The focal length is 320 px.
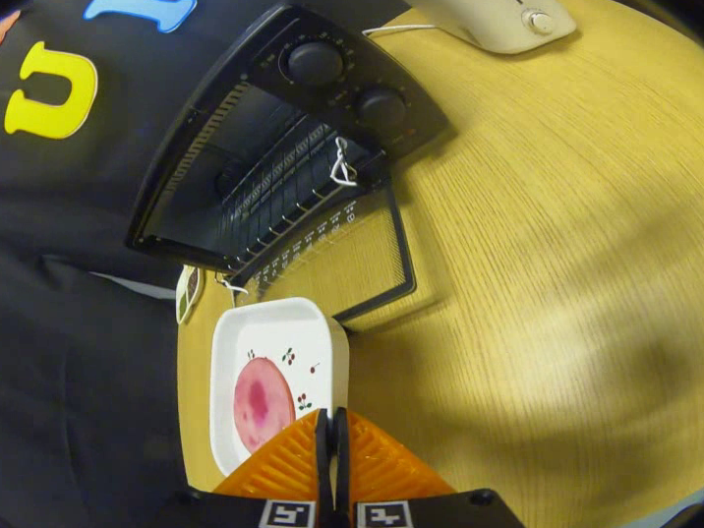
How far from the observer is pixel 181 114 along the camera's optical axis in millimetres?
200

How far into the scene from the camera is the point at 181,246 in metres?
0.340

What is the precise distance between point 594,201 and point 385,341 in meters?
0.198

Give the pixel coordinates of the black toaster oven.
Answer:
(293, 140)

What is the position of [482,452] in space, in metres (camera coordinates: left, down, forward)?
(-0.089, 0.141, 0.167)

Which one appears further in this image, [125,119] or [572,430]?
[125,119]

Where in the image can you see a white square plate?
(279, 333)

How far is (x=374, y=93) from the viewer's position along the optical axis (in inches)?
7.67

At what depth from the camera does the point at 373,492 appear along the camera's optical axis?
0.241 feet

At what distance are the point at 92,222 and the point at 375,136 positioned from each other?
3.081 feet

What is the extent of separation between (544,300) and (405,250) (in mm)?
117

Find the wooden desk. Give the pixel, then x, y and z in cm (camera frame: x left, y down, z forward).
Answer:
[588,269], at (-14.2, 0.0, 15.7)

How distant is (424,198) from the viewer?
25.9cm

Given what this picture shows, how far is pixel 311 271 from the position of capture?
13.23 inches

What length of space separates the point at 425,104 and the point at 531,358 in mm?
216

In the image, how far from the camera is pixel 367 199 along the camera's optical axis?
295 millimetres

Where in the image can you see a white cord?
(395, 28)

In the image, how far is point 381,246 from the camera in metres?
0.276

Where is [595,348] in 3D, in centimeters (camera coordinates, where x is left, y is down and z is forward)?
(-14.1, 5.1, 14.0)

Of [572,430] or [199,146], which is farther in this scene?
[199,146]

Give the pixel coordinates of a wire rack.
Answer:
[282,184]

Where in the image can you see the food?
(261, 404)
